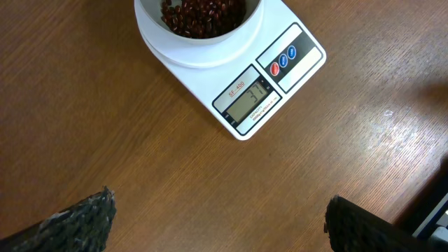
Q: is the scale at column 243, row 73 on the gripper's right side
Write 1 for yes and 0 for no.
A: 1
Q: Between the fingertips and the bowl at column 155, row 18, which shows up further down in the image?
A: The fingertips
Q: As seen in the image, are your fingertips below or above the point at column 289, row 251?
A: Above
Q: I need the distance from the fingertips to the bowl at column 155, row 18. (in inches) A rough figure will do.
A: Approximately 8 in
